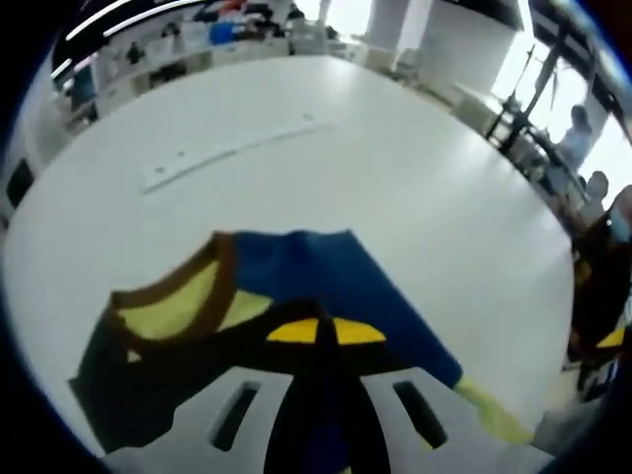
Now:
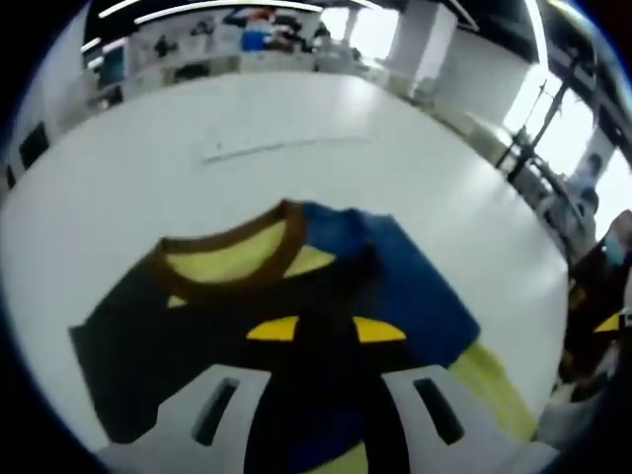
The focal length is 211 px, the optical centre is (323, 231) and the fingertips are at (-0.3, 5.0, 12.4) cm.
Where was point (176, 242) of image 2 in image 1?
[125, 295]
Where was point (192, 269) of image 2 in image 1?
[140, 324]
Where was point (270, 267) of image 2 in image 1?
[200, 321]
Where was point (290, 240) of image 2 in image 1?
[222, 286]
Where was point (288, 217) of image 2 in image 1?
[220, 256]
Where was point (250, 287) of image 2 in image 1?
[187, 343]
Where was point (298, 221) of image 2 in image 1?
[230, 261]
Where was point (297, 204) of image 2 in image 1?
[229, 237]
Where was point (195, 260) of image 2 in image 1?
[142, 313]
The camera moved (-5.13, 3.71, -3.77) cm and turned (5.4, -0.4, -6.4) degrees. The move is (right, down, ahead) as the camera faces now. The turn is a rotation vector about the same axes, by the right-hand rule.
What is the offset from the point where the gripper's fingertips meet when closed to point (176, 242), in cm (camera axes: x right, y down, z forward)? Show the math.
Same point in image 1: (125, 295)
Lens distortion: too large to triangulate
Estimated depth: about 14.7 cm
Right of the camera: about -12.6 cm
Down from the camera: about 0.9 cm
Offset = (right, down, depth) - fingertips = (-12.6, 0.9, 14.7) - (-0.3, 5.0, 12.4) = (-12.3, -4.1, 2.3) cm
Between the fingers? no
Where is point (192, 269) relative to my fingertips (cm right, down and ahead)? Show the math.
Same point in image 1: (140, 324)
Lens distortion: too large to triangulate
Estimated depth: about 13.8 cm
Right of the camera: about -10.2 cm
Down from the camera: about 2.9 cm
Offset = (right, down, depth) - fingertips = (-10.2, 2.9, 13.8) - (-0.3, 5.0, 12.4) = (-9.9, -2.1, 1.4) cm
Between the fingers? no
